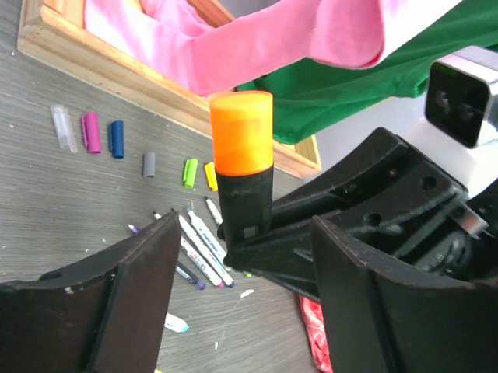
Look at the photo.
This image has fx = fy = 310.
breadth of the orange cap located at [241, 114] (inches): 1.0
more distant: the orange cap located at [241, 114] or the purple pen cap located at [90, 130]: purple pen cap
